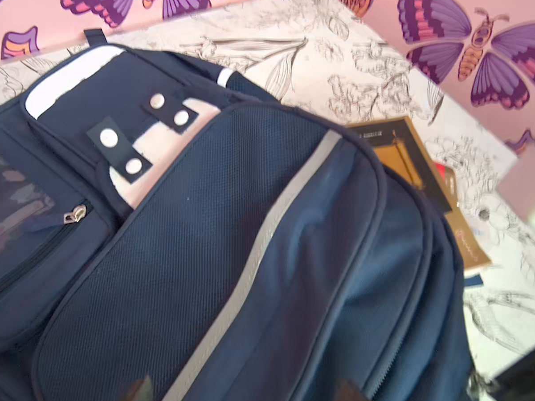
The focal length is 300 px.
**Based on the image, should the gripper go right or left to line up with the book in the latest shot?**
right

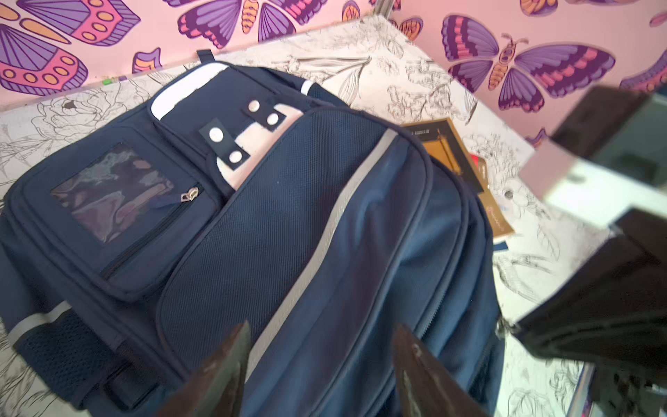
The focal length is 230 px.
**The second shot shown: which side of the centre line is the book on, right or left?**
right

